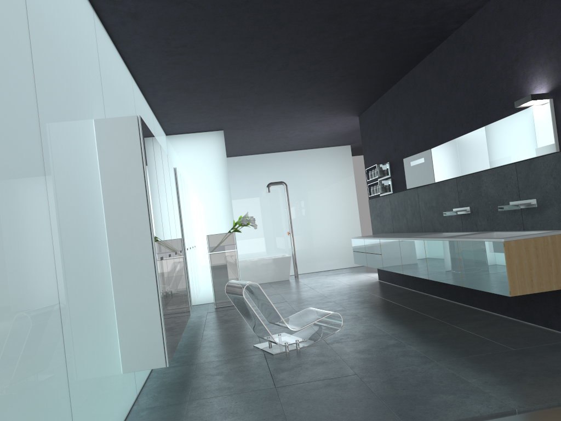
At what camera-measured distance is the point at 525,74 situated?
520cm

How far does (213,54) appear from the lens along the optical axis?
631cm

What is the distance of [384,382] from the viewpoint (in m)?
4.23

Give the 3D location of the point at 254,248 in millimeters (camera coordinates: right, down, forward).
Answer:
(-785, 829, 14651)

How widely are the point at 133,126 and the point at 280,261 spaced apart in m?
9.58

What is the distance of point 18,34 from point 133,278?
85.0 inches

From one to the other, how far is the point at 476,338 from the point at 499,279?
0.84 meters

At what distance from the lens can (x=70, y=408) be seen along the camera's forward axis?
9.34ft

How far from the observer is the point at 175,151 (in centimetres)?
1068

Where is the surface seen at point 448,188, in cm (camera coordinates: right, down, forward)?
(249, -48, 719)

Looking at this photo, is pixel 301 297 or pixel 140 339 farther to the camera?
pixel 301 297

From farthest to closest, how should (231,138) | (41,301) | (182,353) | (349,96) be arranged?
(231,138) → (349,96) → (182,353) → (41,301)

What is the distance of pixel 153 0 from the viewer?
4.73 m

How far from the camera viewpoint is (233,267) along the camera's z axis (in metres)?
9.96

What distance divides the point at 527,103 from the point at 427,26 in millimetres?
1901

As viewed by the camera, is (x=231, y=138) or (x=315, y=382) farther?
(x=231, y=138)

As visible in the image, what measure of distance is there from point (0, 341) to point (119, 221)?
7.22 ft

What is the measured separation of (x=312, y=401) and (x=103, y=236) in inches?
87.0

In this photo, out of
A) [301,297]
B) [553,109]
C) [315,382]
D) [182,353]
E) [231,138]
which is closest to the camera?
[315,382]

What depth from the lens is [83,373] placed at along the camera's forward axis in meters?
3.15

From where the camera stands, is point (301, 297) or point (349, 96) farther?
point (301, 297)

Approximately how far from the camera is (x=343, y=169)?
1505 centimetres

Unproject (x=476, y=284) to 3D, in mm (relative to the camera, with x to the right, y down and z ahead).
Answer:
(2120, 689, 5258)
